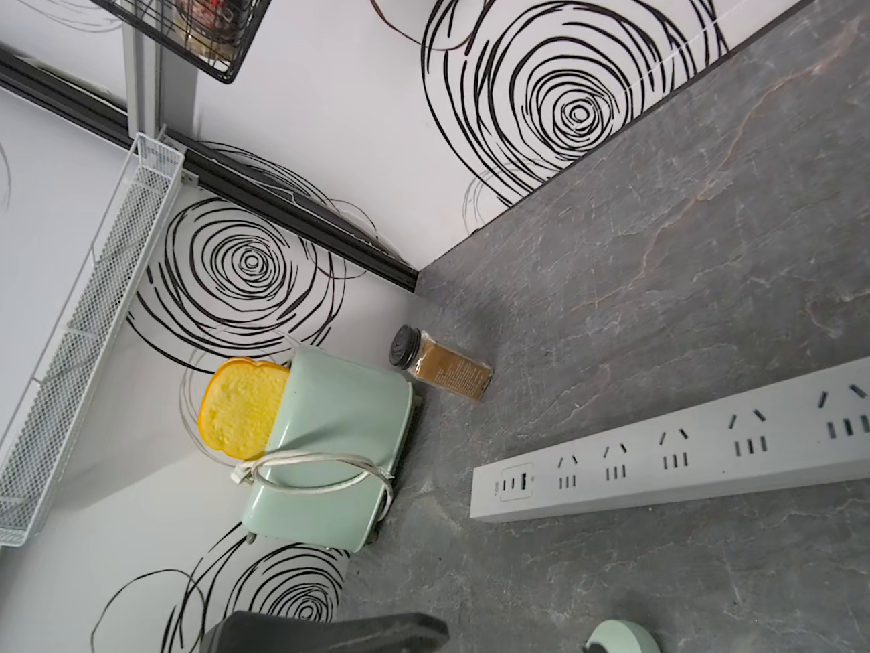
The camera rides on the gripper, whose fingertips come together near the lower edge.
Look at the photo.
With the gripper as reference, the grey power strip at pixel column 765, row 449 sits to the right.
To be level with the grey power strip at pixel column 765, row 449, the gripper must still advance 13 centimetres.
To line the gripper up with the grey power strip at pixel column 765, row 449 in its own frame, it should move 14 centimetres right and 5 centimetres down.
